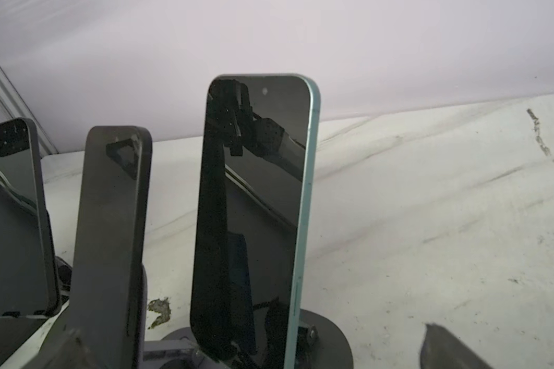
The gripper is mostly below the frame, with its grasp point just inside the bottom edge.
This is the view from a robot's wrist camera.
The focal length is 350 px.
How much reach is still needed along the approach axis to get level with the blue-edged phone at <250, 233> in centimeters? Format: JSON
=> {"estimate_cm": 7.9}
